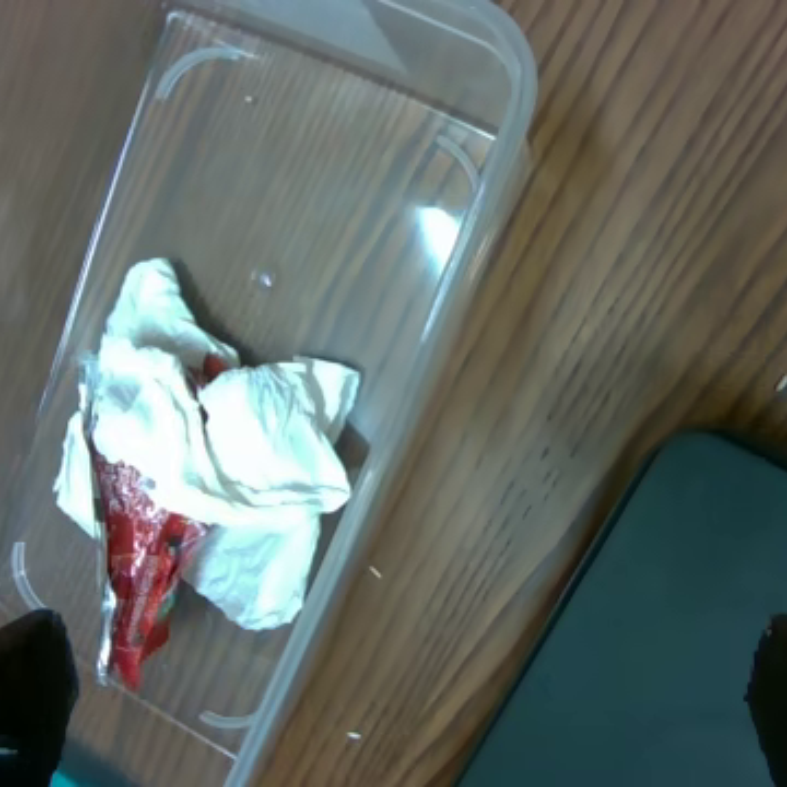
[request] How far should I advance the hand so its fingertips are level with the napkin seen at (241,457) (cm)?
[reply] approx. 15.4 cm
[request] Must the end effector translate rightward to align with the napkin seen at (241,457)?
[reply] nope
